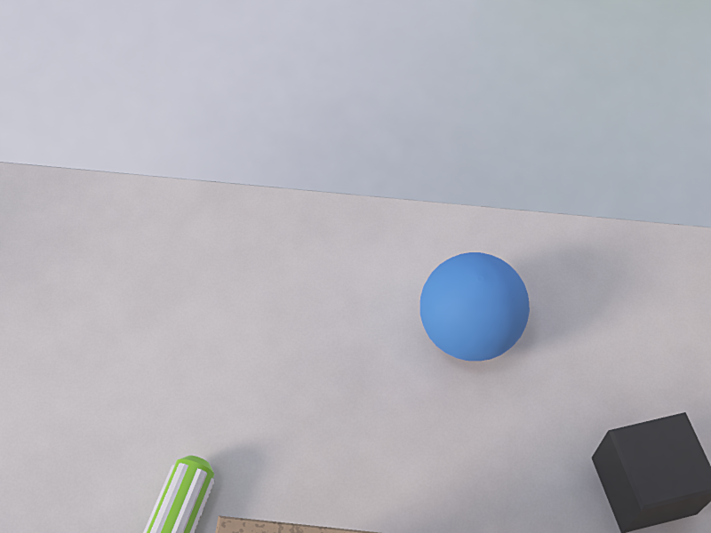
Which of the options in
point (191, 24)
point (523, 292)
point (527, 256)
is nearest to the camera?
point (523, 292)

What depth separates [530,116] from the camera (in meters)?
1.361

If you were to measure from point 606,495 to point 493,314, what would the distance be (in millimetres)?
79

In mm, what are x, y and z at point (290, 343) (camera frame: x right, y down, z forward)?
(-27, 31, 378)

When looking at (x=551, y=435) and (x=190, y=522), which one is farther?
(x=551, y=435)

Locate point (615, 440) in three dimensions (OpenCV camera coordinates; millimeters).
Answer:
(92, 61, 325)

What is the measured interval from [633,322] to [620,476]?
0.264 ft

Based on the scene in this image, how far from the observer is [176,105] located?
137.0 cm

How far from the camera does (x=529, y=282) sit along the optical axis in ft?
1.292

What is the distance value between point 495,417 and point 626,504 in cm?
5.9

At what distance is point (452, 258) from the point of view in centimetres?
35.8

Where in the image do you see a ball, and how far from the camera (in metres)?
(475, 306), 0.341 metres

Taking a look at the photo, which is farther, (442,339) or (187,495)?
(442,339)

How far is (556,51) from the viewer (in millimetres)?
1432

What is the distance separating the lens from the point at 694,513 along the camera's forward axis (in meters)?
0.336

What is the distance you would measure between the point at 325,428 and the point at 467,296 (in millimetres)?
76

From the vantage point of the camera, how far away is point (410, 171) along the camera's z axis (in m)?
1.305

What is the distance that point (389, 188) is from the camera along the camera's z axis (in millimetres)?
1289
